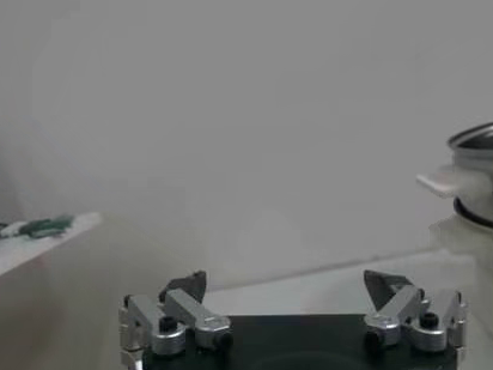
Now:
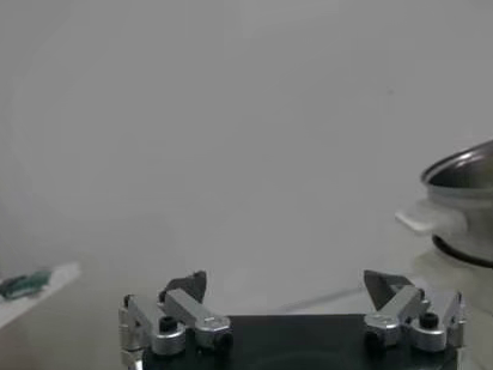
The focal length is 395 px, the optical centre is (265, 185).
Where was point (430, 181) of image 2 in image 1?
[457, 145]
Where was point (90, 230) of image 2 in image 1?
[112, 181]
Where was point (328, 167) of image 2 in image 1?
[351, 132]
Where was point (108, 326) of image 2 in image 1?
[125, 275]
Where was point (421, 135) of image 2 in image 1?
[451, 106]
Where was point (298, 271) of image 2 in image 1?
[313, 235]
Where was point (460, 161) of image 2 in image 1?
[490, 131]
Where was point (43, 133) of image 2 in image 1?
[70, 83]
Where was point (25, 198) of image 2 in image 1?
[51, 146]
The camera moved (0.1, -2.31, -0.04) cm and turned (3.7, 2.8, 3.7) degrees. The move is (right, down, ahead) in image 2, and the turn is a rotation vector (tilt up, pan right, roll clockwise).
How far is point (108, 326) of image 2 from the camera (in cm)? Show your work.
Match in image 1: (125, 275)
Lens distortion: small
Corrected for the turn = (125, 275) rotated by (-3.7, -2.8, -3.7) degrees = (107, 314)
Disparity in y = 314 - 326 = -12 px
Pixels from centre = 314 - 185 = 129 px
Depth = (focal length * move down - pixels from centre * move ahead) / disparity = (395 * (-2.31) - 129 * (-0.04)) / (-12) = (-912.45 - (-5.16)) / (-12) = -907.29 / (-12) = 75.6 cm
